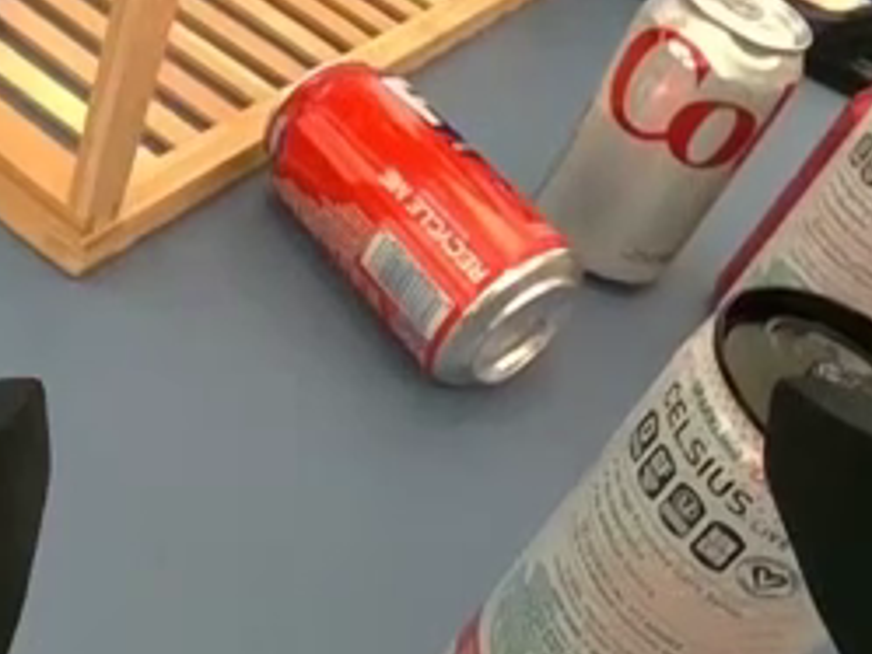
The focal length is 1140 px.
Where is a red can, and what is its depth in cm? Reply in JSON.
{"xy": [453, 257], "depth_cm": 35.0}
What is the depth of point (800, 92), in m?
0.68
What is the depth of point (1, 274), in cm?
36.5
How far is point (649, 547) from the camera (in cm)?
21.5
